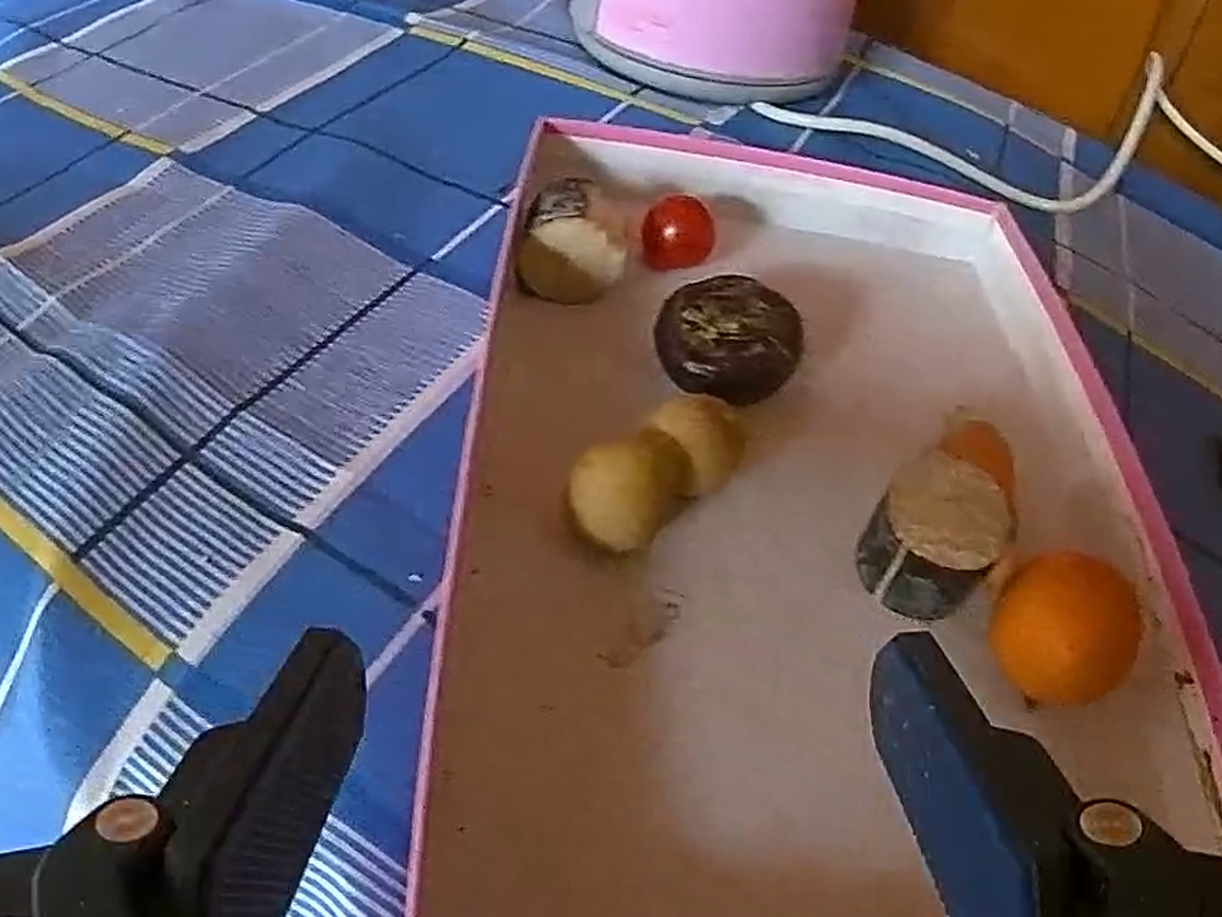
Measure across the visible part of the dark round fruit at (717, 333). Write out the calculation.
Actual size ≈ 4.2 cm
Edge pixels: (658, 316), (800, 358)
Size in pixels = √((800 − 658)² + (358 − 316)²) = 148 px
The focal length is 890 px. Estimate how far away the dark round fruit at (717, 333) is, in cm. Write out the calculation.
Distance = focal length × actual size / size in pixels = 890 × 4.2 / 148 = 25.3 cm
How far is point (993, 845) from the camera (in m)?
0.07
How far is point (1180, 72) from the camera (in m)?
0.44
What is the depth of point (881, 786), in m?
0.18
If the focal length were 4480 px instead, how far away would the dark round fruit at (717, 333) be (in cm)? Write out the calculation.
Distance = focal length × actual size / size in pixels = 4480 × 4.2 / 148 = 127.1 cm
